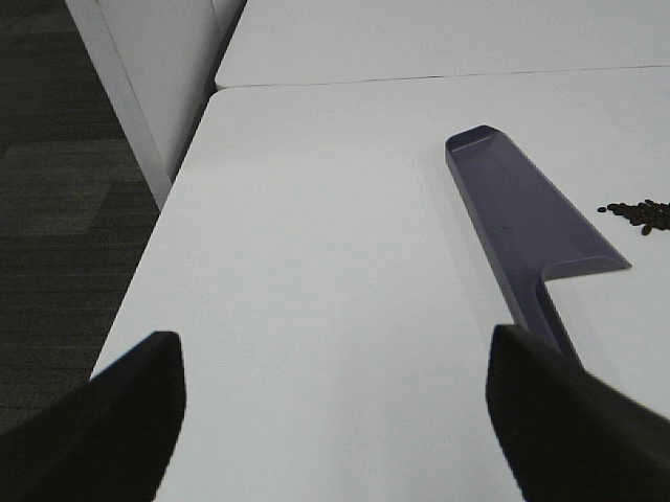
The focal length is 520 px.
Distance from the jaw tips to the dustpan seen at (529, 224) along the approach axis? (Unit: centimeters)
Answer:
37.2 centimeters
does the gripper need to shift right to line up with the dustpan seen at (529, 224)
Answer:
Yes
